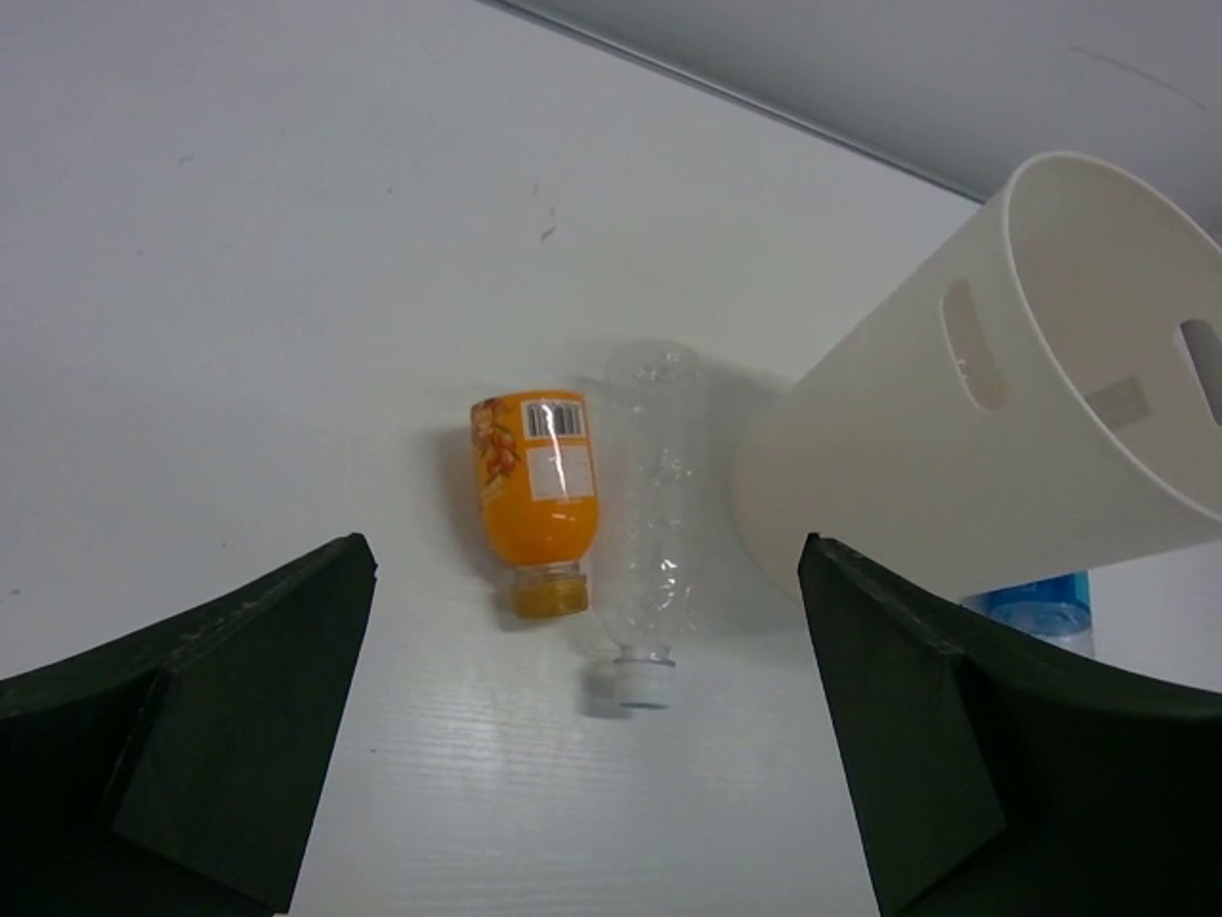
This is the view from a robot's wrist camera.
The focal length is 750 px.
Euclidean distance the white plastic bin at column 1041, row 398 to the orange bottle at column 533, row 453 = 22.3 cm
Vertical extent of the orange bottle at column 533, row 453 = 7.0 cm
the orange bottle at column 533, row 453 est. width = 5.8 cm
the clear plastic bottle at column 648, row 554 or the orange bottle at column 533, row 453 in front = The orange bottle
